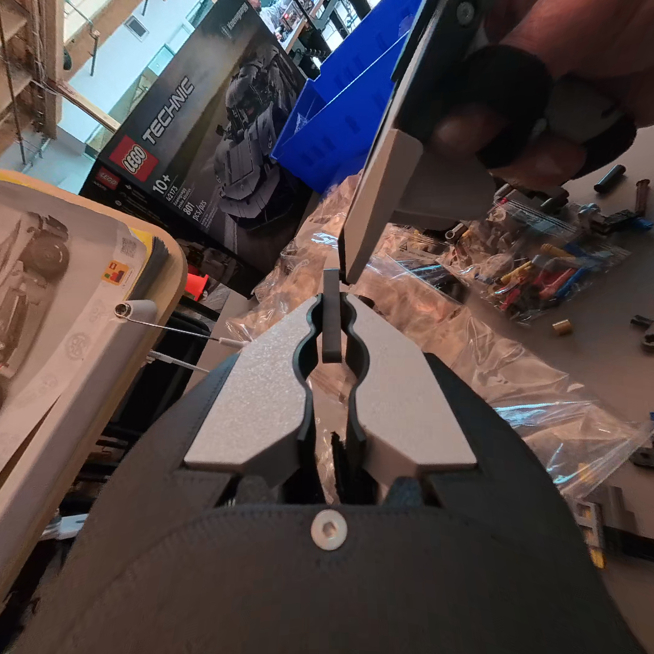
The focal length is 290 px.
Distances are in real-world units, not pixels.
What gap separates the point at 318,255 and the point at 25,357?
9.85 inches

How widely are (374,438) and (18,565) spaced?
28.3cm

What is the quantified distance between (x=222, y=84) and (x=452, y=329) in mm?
499

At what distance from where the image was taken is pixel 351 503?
0.19 meters

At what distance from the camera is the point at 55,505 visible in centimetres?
20.6

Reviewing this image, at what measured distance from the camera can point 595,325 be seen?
163mm

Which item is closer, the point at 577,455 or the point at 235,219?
the point at 577,455

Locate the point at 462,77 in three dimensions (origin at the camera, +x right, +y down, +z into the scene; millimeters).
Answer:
(50, -91, 106)

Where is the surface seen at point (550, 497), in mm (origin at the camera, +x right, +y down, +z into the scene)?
(44, 33, 56)

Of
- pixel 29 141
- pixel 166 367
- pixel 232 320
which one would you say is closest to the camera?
pixel 232 320

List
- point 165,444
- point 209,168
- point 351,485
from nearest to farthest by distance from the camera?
point 165,444 → point 351,485 → point 209,168

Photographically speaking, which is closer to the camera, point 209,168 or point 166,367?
point 209,168

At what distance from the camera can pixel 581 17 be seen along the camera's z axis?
9.7 centimetres

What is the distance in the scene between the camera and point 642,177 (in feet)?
0.59

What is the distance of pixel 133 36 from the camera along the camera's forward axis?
16.168 feet

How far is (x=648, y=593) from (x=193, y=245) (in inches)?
20.00

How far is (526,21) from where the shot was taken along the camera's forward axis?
104mm

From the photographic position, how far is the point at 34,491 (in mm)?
191

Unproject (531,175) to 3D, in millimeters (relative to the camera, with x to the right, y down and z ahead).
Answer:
(99, -73, 139)

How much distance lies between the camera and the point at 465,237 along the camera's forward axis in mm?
226

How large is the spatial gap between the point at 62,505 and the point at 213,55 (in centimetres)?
200.4

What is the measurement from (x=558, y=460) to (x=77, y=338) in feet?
0.99

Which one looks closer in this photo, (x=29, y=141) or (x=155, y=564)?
(x=155, y=564)
